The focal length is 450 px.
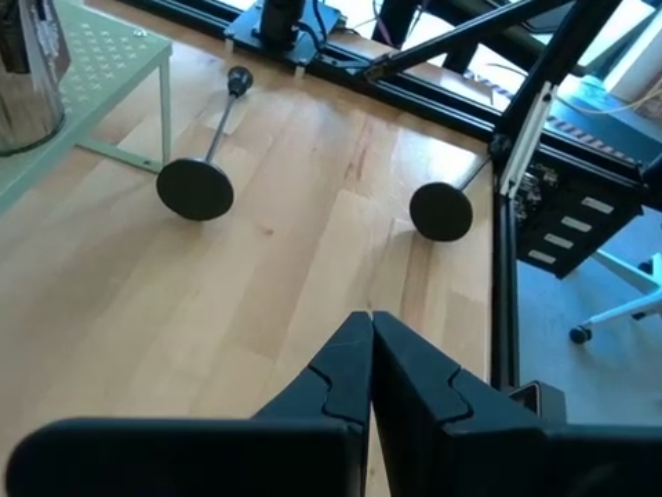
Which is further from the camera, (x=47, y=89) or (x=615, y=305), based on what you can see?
(x=615, y=305)

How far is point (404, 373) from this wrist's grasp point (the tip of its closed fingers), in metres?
0.037

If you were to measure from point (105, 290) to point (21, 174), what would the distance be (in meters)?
0.141

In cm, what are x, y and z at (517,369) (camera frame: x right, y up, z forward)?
(17.6, -11.4, 42.1)

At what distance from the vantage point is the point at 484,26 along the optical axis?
55.1cm

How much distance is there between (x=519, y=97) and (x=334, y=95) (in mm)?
253

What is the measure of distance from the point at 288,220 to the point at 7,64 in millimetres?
281

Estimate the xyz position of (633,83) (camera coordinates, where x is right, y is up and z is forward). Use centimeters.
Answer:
(208.5, 113.6, 308.1)

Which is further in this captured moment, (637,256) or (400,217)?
(637,256)

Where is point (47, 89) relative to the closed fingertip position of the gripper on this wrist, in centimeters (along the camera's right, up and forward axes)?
(-16.4, 10.7, 13.1)

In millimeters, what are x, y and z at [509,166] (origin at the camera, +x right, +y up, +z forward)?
(238, 109, 597)

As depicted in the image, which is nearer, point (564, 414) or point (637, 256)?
point (564, 414)

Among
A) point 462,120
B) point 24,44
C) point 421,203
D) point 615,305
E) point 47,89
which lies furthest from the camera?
point 615,305

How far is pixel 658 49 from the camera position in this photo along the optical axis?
9.521 ft

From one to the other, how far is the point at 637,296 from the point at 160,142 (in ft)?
6.533

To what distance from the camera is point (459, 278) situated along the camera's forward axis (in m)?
0.480

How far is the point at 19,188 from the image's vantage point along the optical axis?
24.6 centimetres

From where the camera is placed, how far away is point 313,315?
40.2 cm

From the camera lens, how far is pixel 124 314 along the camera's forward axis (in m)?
0.355

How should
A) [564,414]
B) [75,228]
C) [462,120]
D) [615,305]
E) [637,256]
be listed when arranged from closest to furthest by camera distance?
[564,414] < [75,228] < [462,120] < [615,305] < [637,256]

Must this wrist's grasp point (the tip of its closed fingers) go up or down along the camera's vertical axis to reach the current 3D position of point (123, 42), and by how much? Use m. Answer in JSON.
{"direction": "up", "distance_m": 0.182}

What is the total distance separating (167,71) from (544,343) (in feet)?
5.069

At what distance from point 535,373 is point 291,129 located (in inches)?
50.45

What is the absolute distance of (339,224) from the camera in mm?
480

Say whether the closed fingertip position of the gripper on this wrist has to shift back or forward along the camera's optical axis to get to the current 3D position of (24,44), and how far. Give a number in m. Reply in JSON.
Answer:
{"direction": "forward", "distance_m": 0.105}

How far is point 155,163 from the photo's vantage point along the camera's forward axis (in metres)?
0.461

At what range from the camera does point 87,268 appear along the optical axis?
1.215ft
